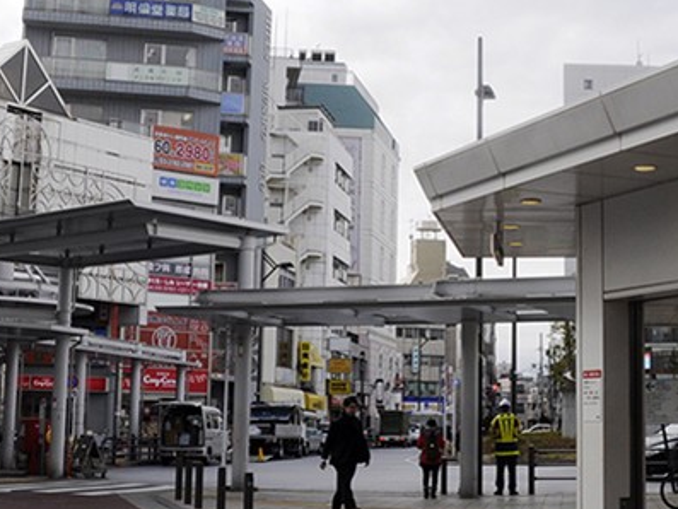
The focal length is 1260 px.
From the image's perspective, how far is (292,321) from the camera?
88.6 ft

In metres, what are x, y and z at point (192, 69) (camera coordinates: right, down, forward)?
(-7.35, -9.29, 63.72)

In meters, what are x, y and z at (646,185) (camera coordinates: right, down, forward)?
(3.25, -0.73, 13.20)

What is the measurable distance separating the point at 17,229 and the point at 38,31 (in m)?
40.4

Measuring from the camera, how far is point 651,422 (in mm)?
21059

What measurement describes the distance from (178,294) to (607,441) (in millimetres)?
47707

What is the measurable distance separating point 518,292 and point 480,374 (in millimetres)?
3826

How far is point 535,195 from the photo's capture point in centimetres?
1367

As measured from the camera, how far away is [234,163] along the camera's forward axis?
67.4 metres

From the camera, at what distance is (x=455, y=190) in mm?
13935

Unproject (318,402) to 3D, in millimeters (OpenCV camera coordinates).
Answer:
(-1066, 7752, 66503)

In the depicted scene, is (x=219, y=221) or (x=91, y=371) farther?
(x=91, y=371)

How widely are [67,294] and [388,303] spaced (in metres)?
8.08

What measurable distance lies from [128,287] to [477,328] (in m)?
24.8

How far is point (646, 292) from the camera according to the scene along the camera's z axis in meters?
13.3

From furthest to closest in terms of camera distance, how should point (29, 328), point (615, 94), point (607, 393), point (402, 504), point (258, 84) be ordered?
point (258, 84) > point (29, 328) > point (402, 504) > point (607, 393) > point (615, 94)

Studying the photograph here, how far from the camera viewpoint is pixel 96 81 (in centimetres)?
6353

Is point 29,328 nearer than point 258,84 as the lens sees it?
Yes

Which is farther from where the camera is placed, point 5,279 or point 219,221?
point 5,279

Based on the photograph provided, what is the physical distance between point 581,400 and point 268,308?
11426mm

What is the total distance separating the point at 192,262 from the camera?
60.9m

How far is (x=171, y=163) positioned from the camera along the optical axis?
59160 millimetres

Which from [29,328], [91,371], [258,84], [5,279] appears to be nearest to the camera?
[29,328]
